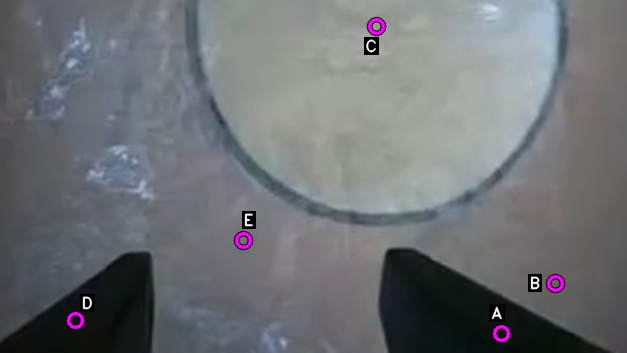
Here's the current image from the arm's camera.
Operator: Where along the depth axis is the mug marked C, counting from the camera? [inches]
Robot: 10.8
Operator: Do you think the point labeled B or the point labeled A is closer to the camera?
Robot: point labeled A
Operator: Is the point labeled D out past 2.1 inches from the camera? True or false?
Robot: true
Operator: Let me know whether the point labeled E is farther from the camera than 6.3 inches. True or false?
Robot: true
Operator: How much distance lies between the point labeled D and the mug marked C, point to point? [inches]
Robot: 8.5
